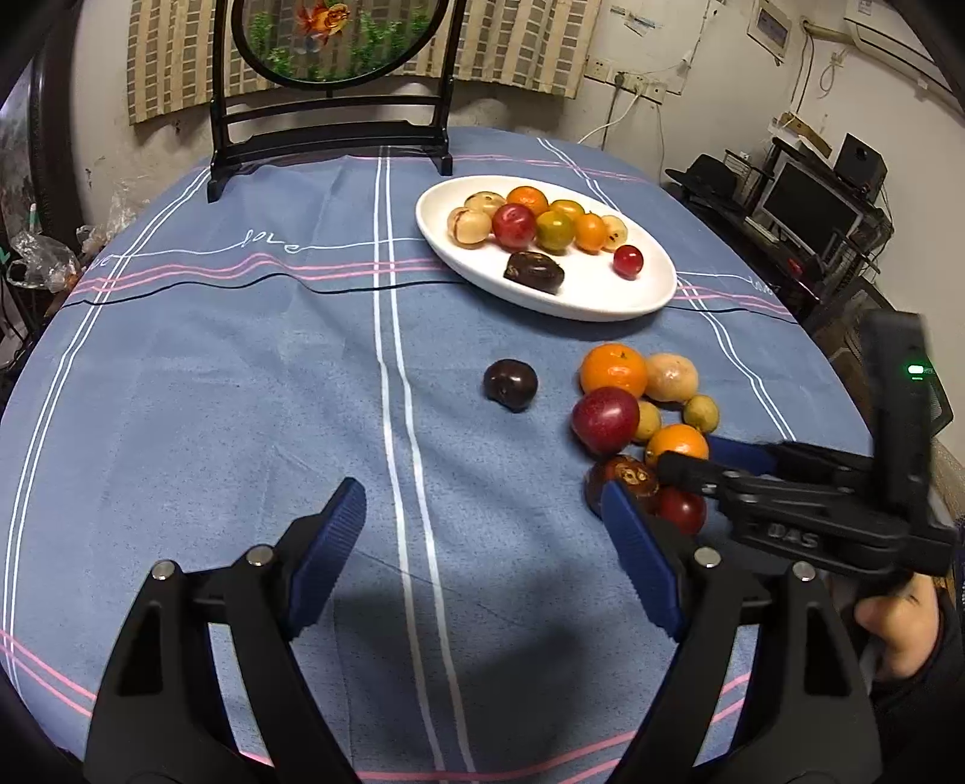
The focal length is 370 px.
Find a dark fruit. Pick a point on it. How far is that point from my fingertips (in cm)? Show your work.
Where the fingertips would meet: at (481, 479), depth: about 13.1 cm
Dark fruit: at (511, 382), depth: about 21.1 cm
Ahead = object depth - fingertip depth = 21.1 - 13.1 = 8.0 cm
Right of the fingertips: about 1.7 cm
Down from the fingertips: about -3.5 cm
Distance = sqrt(ahead^2 + right^2 + down^2) = sqrt(8.0^2 + 1.7^2 + (-3.5)^2) = 8.9 cm
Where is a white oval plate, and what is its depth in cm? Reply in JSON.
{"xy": [591, 292], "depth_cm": 31.0}
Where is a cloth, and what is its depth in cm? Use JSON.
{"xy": [175, 420], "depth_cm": 16.8}
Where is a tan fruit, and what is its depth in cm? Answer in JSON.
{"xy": [671, 374], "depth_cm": 22.5}
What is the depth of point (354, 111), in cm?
86.2
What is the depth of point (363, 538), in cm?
15.7
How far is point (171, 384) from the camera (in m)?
0.18
